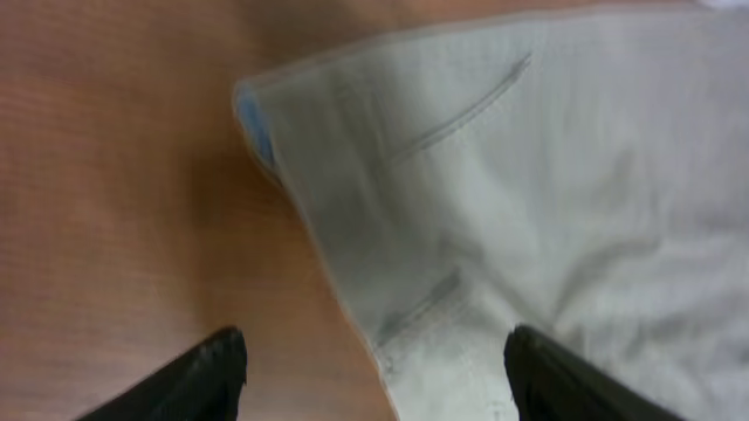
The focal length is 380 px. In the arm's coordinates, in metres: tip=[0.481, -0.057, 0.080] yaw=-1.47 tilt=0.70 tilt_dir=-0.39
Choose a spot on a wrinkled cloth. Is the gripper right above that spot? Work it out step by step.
Wrinkled cloth: at (510, 152)
Where the gripper would land: (305, 309)
Gap right in the picture: about 0.121 m
Gap up in the picture: about 0.089 m
Picture right, in the arm's axes = (cos(yaw), sin(yaw)) = (cos(-1.47), sin(-1.47)) = (0.101, -0.995)
Picture up, in the arm's axes = (-sin(yaw), cos(yaw)) = (0.995, 0.101)
Move = gap right * picture right + gap up * picture up = 0.121 * (0.101, -0.995) + 0.089 * (0.995, 0.101) = (0.101, -0.111) m
Goal = tip + move = (0.481, -0.057) + (0.101, -0.111) = (0.582, -0.168) m
Distance to move = sqrt(0.101^2 + (-0.111)^2) = 0.150 m
Lined up (within 0.02 m)? 0.150 >= 0.02, so no
